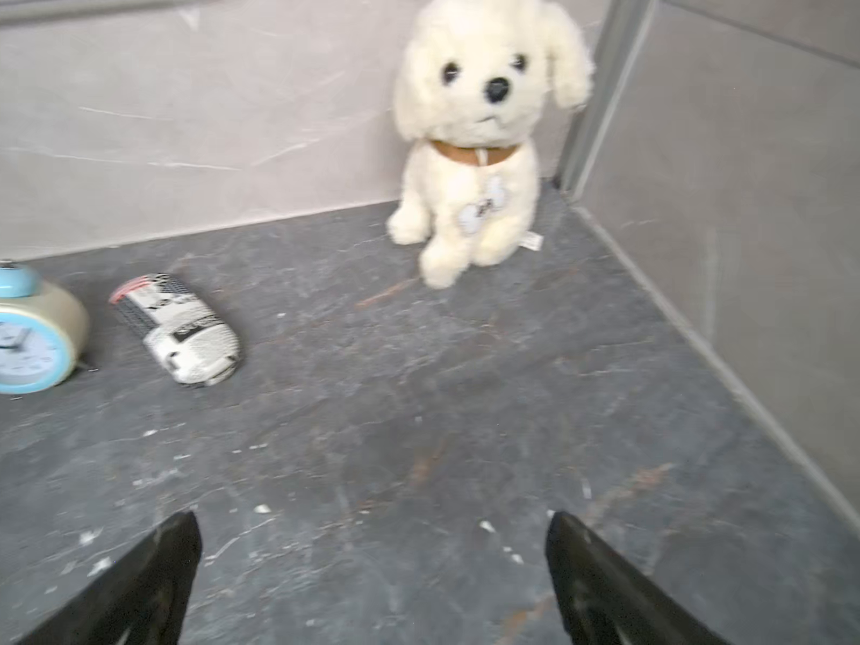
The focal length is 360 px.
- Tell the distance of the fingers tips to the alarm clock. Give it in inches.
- About 13.7 inches
